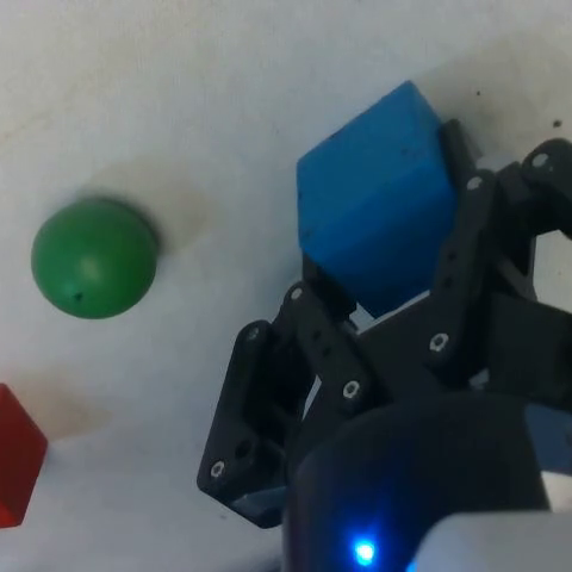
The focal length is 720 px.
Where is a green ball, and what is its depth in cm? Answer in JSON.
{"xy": [94, 250], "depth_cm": 24.7}
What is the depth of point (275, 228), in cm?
28.4
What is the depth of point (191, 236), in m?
0.286
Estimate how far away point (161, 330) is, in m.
0.323
